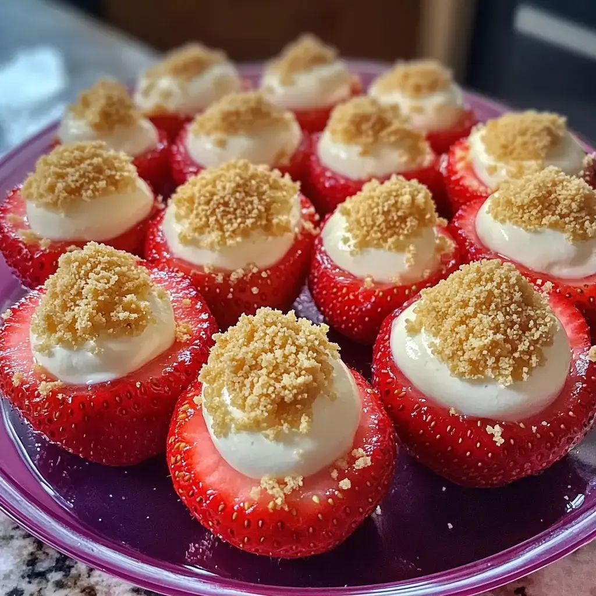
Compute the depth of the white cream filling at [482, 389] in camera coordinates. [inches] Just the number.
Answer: 8.4
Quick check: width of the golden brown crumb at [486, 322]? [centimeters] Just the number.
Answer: 2.8
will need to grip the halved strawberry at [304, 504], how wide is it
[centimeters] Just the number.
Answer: 4.0
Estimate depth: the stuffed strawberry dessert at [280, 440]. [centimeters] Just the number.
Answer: 20.3
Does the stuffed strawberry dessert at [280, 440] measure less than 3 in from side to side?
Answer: yes
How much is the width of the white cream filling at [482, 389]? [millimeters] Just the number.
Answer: 33
